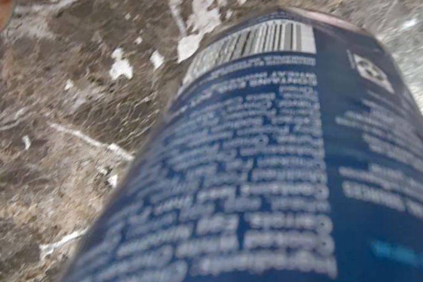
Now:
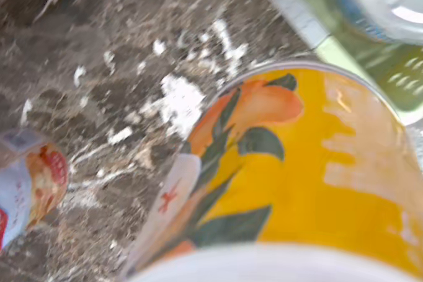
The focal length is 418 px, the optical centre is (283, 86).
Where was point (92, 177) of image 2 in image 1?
[44, 1]
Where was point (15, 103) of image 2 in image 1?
out of view
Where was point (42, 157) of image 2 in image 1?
out of view
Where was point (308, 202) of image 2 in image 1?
moved
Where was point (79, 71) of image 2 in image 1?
out of view
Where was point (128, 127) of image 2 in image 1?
out of view
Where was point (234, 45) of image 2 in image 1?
out of view
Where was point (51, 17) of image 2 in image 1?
out of view
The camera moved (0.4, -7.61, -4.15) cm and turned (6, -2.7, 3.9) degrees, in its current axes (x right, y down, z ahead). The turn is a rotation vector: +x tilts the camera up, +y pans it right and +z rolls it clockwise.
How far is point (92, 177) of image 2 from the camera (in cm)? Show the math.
Same point in image 1: (44, 1)
Lens distortion: small, but non-square pixels can throw off triangulation
Depth: about 31.3 cm
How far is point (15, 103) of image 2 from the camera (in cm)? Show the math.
Same point in image 1: out of view, so can't triangulate
Depth: about 30.6 cm
